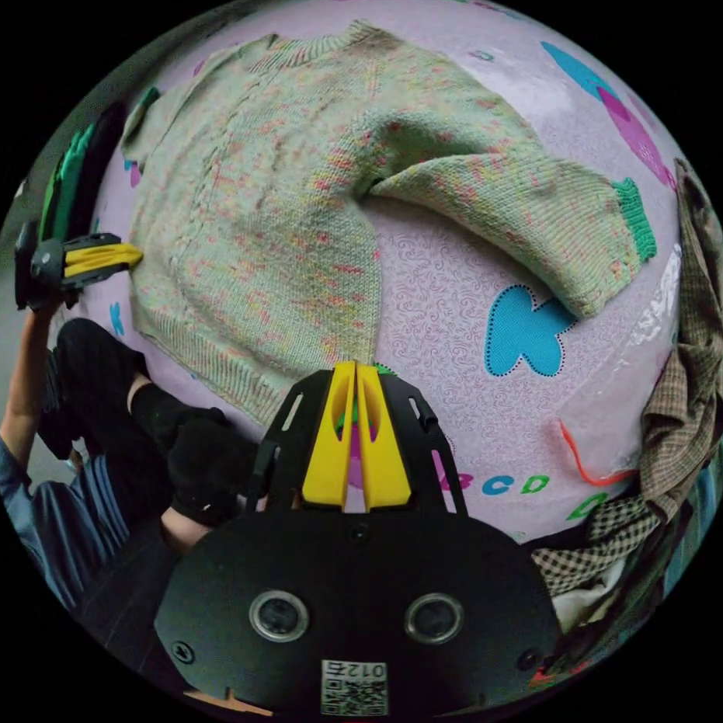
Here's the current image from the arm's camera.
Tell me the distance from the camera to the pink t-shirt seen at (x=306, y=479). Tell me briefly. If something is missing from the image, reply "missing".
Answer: missing
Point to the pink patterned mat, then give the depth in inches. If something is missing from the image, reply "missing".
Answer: (x=450, y=295), 5.5 in
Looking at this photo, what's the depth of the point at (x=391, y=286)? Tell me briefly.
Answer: The camera is 5.7 in from the point at (x=391, y=286).
